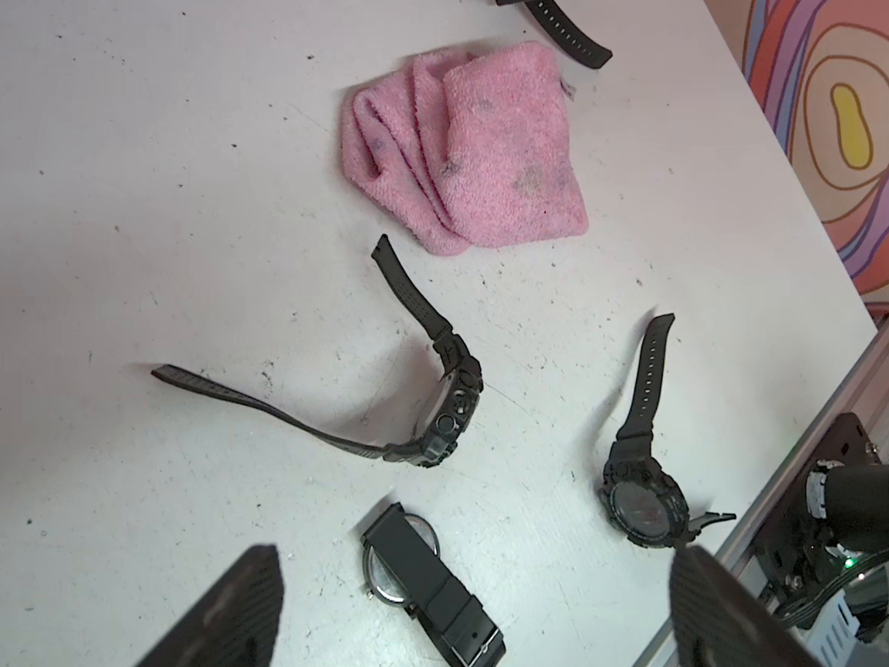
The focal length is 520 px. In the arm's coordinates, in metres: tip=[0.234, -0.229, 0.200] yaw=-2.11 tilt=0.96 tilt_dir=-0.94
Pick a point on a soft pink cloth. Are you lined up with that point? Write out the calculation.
Soft pink cloth: at (455, 146)
Going straight down, the gripper lands at: (281, 535)
Error right in the image ≈ 0.065 m
Error up in the image ≈ 0.197 m
Image right, in the arm's axes = (cos(yaw), sin(yaw)) = (cos(-2.11), sin(-2.11)) = (-0.513, -0.858)
Image up, in the arm's axes = (-sin(yaw), cos(yaw)) = (0.858, -0.513)
Move = error right · image right + error up · image up = 0.065 · (-0.513, -0.858) + 0.197 · (0.858, -0.513) = (0.136, -0.157) m
Target = tip + move = (0.234, -0.229) + (0.136, -0.157) = (0.370, -0.386) m
Length of the move = √(0.136² + (-0.157)²) = 0.208 m
Lined up (within 0.02 m)? 0.208 ≥ 0.02, so no
